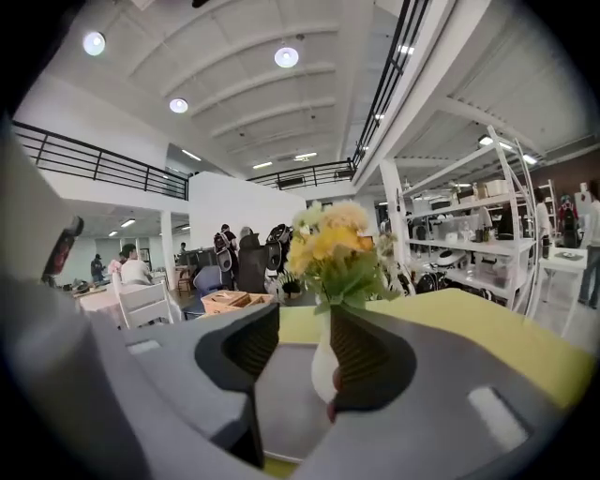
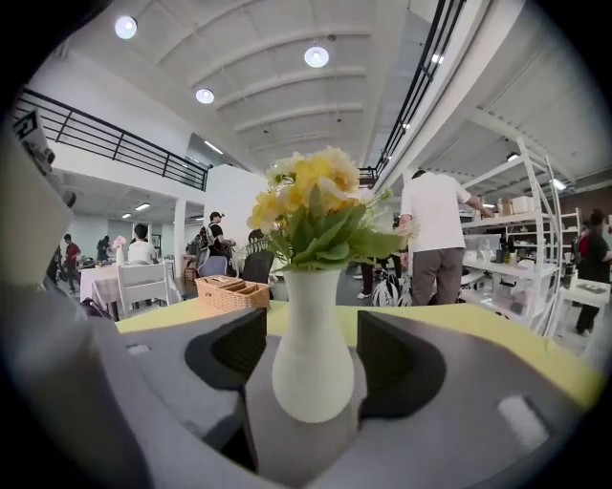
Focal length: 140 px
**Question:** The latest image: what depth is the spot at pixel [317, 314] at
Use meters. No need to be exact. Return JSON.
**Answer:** {"result_m": 0.1}

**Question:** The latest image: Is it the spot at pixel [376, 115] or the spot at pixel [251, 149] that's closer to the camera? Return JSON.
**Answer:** {"result": "spot at pixel [376, 115]"}

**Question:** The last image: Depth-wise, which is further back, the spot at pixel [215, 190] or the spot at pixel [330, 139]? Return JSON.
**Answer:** {"result": "spot at pixel [330, 139]"}

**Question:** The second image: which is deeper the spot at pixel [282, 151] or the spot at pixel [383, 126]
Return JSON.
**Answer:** {"result": "spot at pixel [282, 151]"}

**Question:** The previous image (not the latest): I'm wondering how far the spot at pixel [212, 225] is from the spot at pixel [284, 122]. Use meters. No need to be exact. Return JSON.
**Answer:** {"result_m": 4.1}

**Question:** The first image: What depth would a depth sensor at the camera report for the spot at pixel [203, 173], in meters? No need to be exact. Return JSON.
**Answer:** {"result_m": 3.4}

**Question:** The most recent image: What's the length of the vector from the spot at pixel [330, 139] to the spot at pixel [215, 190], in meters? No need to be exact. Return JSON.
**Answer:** {"result_m": 4.4}

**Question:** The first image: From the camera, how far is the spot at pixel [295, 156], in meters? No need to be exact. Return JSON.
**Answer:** {"result_m": 5.6}

